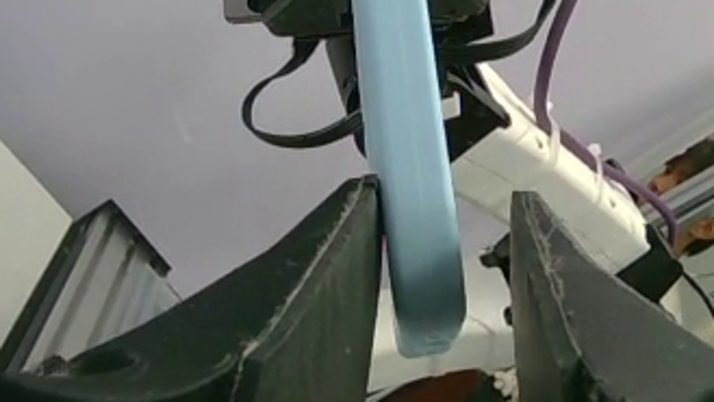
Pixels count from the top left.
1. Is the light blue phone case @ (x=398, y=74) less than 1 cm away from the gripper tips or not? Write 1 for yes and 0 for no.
0
